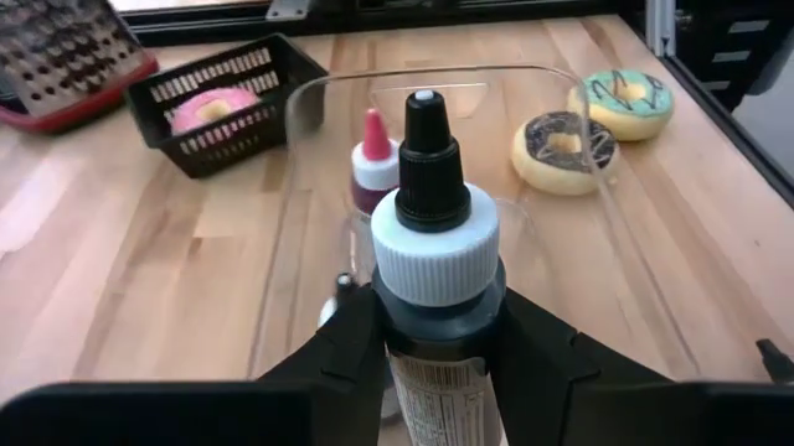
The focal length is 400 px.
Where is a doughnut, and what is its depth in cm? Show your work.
Pixel: (629, 98)
Opposite edges: (590, 108), (673, 102)
Size in pixels = √((673 − 590)² + (108 − 102)²) = 83 px
Physical size ≈ 6.9 cm
Depth = focal length × physical size / size in pixels = 400 × 6.9 / 83 = 33.3 cm
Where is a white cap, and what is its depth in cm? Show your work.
Pixel: (437, 266)
Opposite edges: (375, 253), (497, 241)
Size in pixels = √((497 − 375)² + (253 − 241)²) = 123 px
Physical size ≈ 2.5 cm
Depth = focal length × physical size / size in pixels = 400 × 2.5 / 123 = 8.1 cm
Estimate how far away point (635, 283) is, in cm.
26.3
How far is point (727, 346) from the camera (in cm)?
23.3
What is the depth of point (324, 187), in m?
0.336
